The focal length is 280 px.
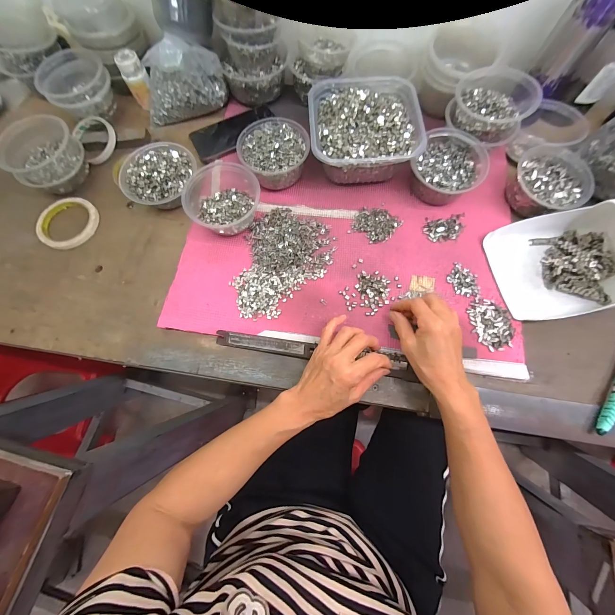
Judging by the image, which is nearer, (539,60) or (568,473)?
(539,60)

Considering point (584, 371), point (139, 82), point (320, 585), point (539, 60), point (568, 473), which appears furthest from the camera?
point (568, 473)

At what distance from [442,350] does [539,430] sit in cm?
18.6

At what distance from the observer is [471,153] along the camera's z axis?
0.45 meters

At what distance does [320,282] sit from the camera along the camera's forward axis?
0.43 meters

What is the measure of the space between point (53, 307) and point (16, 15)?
53.1 centimetres

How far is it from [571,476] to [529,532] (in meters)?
0.73

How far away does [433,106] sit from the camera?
51.9cm

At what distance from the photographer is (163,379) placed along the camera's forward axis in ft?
3.29

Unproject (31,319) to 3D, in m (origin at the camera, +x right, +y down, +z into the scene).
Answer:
(-0.426, 0.018, 0.431)

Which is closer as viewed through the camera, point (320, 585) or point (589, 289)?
point (320, 585)

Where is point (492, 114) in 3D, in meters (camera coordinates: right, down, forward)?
(0.280, -0.293, 0.422)

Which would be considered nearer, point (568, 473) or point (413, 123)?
point (413, 123)

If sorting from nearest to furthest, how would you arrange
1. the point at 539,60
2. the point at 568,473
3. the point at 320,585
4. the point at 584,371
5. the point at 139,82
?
the point at 320,585, the point at 584,371, the point at 539,60, the point at 139,82, the point at 568,473

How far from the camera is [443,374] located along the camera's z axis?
32.1 centimetres

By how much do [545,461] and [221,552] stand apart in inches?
37.84

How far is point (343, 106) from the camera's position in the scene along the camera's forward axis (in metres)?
0.44

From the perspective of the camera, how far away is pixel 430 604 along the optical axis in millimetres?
423

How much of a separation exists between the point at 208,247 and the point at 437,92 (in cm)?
49.4

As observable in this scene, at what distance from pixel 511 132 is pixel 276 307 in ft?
1.52

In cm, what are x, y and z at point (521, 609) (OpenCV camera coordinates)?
(19.3, 27.2, 25.1)

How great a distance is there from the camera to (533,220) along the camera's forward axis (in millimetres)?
423

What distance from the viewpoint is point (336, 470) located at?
56.9 cm
